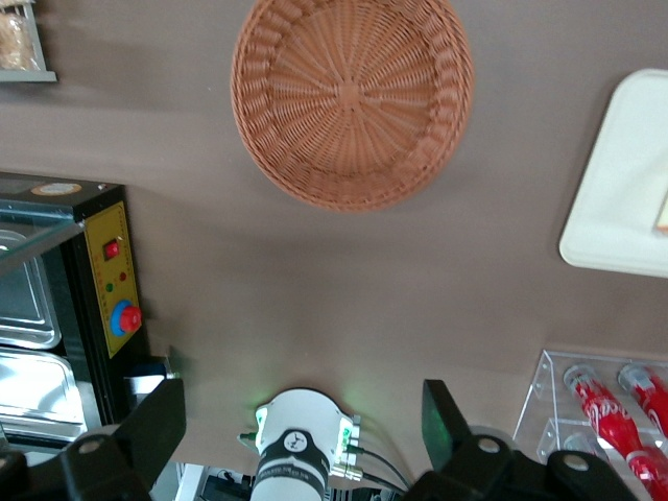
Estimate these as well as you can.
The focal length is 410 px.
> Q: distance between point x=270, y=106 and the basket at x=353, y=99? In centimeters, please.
11.2
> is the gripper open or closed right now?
It's open, with a wide gap between the two black fingers.
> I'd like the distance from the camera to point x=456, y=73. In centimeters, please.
47.8
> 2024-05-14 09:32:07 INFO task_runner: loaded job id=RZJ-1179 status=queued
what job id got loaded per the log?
The loaded job id is RZJ-1179.
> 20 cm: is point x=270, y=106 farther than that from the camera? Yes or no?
Yes.
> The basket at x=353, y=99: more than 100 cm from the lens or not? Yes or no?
No.
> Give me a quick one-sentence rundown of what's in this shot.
A gripper's black fingers and a white robot arm part are at the bottom of a view of a grey-brown surface with a round woven basket, a white tray, a black and yellow oven-like machine, and red bottles in a clear container.
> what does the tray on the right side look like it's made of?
Smooth white plastic, by the look of it
